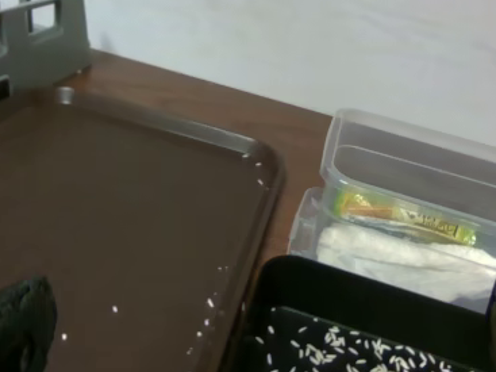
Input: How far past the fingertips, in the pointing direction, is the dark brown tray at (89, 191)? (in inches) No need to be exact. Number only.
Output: 10
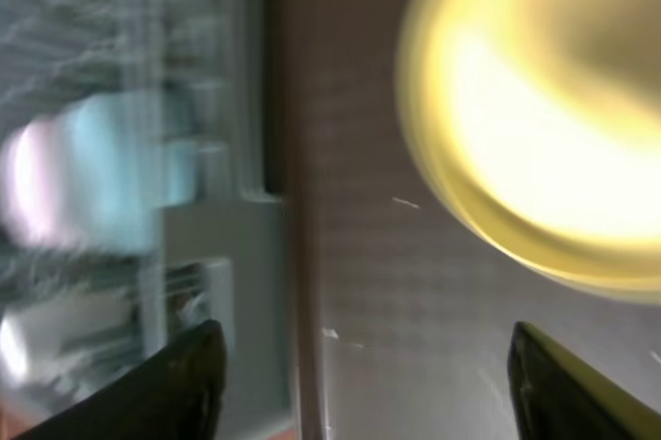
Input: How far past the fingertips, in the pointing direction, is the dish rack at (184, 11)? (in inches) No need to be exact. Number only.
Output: 8
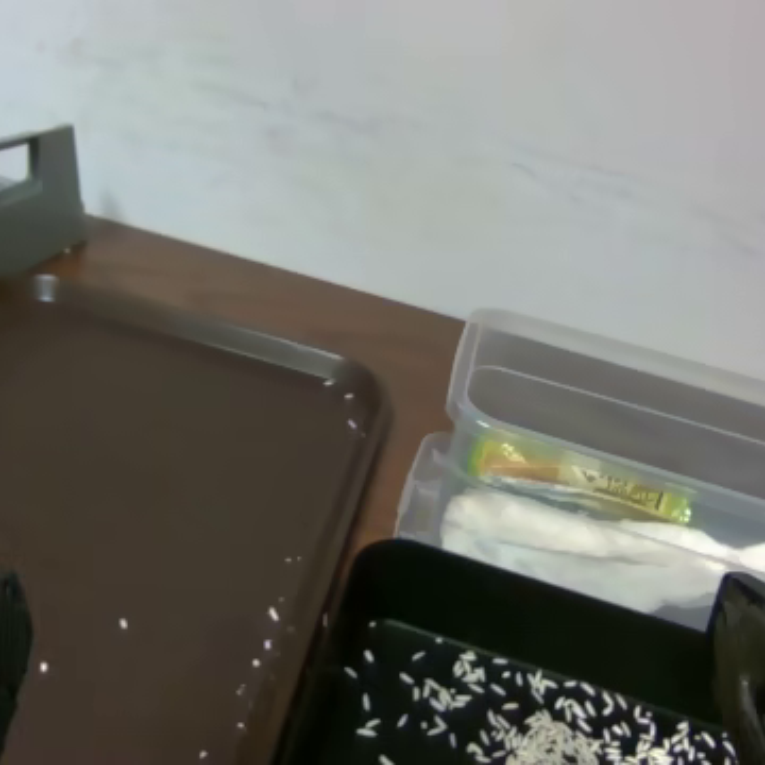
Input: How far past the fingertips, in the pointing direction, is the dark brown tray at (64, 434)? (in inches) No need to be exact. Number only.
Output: 10
